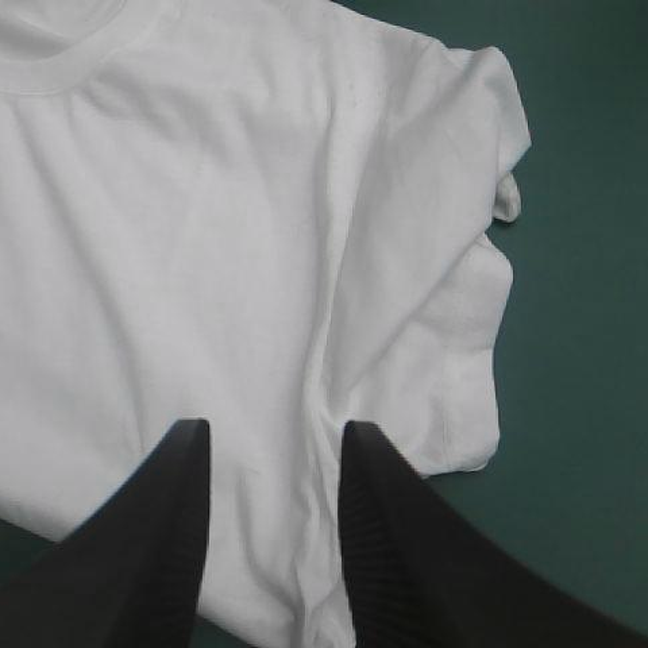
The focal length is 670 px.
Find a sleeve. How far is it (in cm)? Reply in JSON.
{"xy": [423, 282], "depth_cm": 31.6}
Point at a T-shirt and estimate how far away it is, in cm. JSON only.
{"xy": [131, 216], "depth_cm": 35.2}
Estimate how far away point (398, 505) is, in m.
0.089
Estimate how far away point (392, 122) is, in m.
0.347
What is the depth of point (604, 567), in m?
0.275
